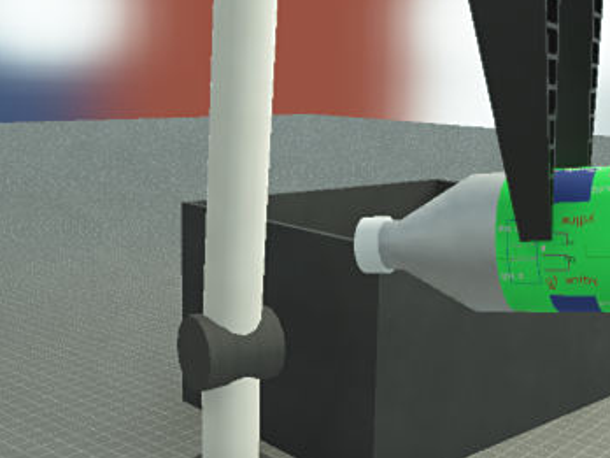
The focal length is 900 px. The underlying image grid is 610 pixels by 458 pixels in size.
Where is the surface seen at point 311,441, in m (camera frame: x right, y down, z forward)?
(0.006, 0.196, 0.837)

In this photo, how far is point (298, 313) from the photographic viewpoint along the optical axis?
832 mm

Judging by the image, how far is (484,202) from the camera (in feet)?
1.388

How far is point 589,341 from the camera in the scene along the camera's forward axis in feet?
3.194

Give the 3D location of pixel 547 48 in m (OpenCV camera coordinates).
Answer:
(0.106, -0.079, 0.389)

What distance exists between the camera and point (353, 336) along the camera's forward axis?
0.777 metres

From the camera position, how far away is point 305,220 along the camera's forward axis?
1071 millimetres

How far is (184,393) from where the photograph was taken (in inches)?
39.38

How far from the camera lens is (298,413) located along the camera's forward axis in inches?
33.33

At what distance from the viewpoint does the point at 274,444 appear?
882 mm

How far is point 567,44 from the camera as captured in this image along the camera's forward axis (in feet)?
1.495

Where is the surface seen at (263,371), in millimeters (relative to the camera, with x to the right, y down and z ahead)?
(-33, 115, 733)
